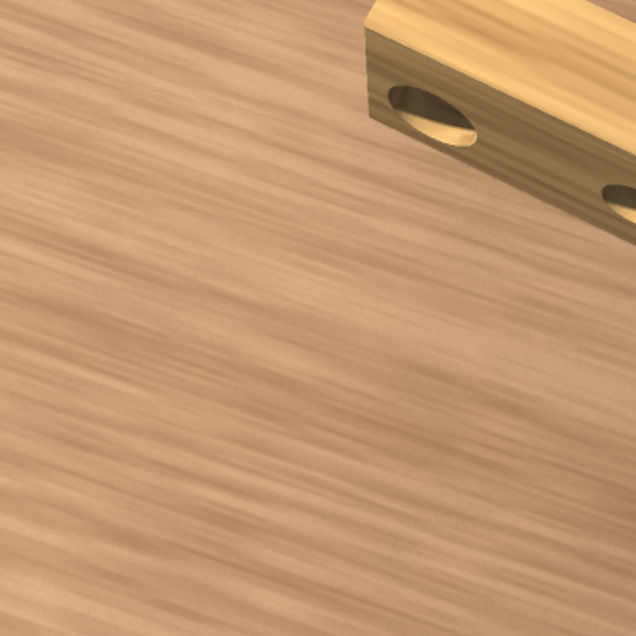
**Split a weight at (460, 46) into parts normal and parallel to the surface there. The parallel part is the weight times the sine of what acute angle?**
roughly 0 deg

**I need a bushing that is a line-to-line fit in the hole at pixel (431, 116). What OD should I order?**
roughly 0.021 meters

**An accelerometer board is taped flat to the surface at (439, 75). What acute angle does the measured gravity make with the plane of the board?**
roughly 0 deg

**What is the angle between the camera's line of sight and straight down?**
roughly 17 deg

